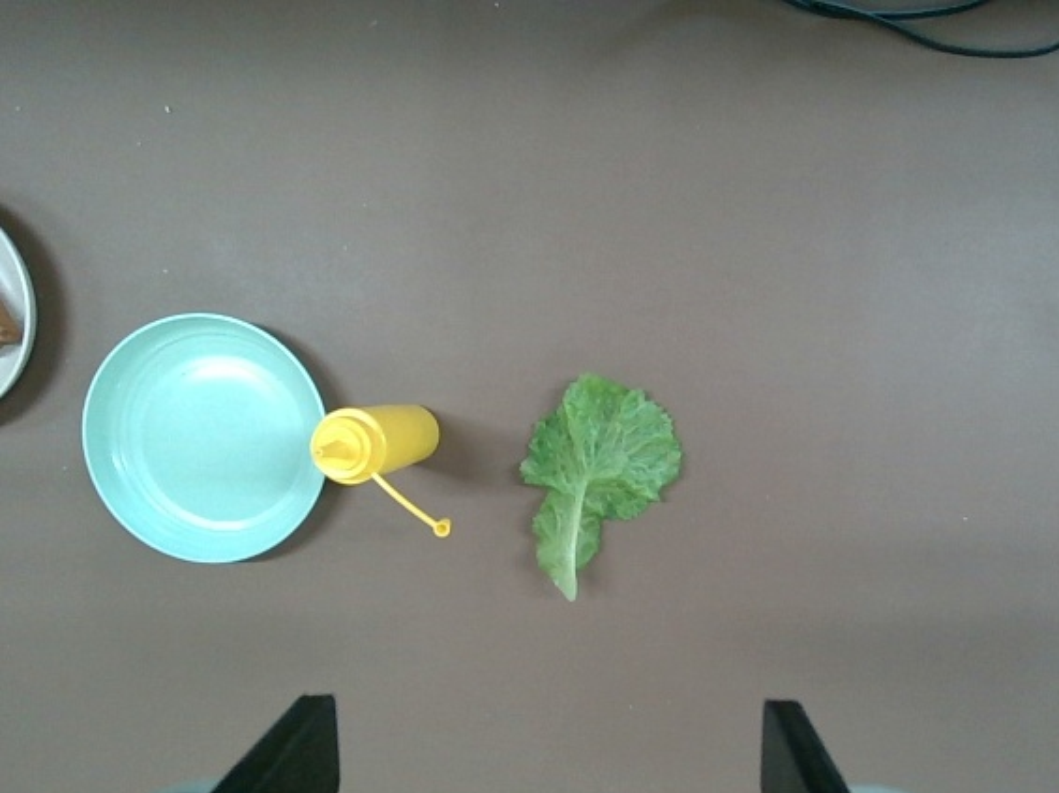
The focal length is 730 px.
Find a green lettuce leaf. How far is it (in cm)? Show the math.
Pixel: (606, 454)
Opposite edges: (535, 535), (649, 401)
Size in the image = sqrt((649 - 535)**2 + (535 - 401)**2) = 176 px
True size ~ 14.0 cm
Distance from the camera = focal length * true size / size in the image = 730 * 14.0 / 176 = 58.1 cm
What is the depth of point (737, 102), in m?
0.559
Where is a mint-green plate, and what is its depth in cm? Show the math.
Pixel: (201, 411)
Opposite edges: (203, 314), (203, 561)
Size in the image = 561 - 314 = 247 px
True size ~ 19.9 cm
Distance from the camera = focal length * true size / size in the image = 730 * 19.9 / 247 = 58.8 cm
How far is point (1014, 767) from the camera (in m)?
0.605
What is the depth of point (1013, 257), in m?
0.565
